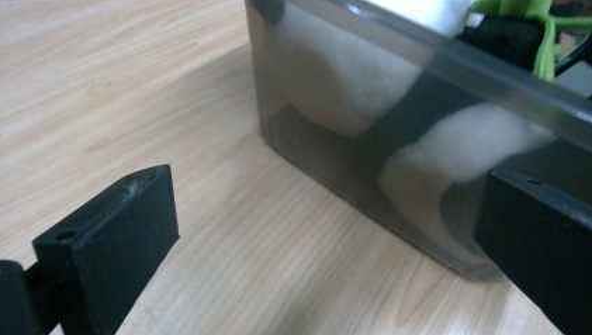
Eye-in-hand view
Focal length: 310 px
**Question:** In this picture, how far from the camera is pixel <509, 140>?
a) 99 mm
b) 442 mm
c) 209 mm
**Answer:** a) 99 mm

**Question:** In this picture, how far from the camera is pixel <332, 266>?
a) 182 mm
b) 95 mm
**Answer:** a) 182 mm

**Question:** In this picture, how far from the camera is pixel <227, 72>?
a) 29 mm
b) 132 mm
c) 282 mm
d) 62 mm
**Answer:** c) 282 mm

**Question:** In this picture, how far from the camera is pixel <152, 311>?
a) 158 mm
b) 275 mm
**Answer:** a) 158 mm

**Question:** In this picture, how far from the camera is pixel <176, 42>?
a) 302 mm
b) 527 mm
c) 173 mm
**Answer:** a) 302 mm

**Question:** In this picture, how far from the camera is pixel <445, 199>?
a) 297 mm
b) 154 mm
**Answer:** b) 154 mm

